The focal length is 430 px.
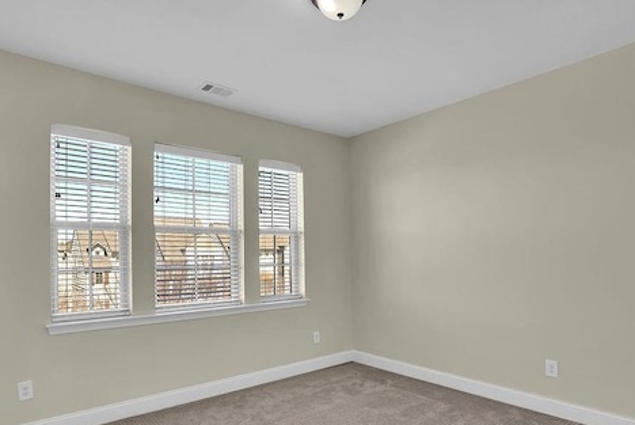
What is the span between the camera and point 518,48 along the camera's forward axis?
121 inches

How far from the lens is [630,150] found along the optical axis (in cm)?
303

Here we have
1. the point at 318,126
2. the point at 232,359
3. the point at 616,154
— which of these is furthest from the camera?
the point at 318,126

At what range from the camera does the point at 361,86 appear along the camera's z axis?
144 inches

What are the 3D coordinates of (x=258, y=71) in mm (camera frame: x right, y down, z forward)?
(-454, -1069, 3333)

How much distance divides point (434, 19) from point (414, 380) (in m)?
3.19

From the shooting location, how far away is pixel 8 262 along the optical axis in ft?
9.27

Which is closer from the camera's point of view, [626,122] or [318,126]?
[626,122]

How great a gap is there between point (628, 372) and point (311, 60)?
10.2 feet

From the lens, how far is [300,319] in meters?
4.50

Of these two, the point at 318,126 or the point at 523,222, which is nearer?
the point at 523,222

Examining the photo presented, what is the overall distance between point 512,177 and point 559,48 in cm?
103

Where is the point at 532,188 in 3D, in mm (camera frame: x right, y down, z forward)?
(1732, -190, 3534)

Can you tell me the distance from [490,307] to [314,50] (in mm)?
2571

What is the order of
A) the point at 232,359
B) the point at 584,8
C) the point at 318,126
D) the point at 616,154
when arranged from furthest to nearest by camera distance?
the point at 318,126 > the point at 232,359 > the point at 616,154 > the point at 584,8

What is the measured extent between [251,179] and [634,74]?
10.2 ft

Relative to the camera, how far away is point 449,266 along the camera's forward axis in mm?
4082

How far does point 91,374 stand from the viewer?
10.2 feet

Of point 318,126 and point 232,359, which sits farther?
point 318,126

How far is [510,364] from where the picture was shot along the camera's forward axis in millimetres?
3563

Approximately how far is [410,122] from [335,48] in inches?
67.9

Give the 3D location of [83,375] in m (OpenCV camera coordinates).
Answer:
(-1.72, 1.20, 3.06)

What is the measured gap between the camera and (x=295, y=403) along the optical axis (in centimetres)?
353
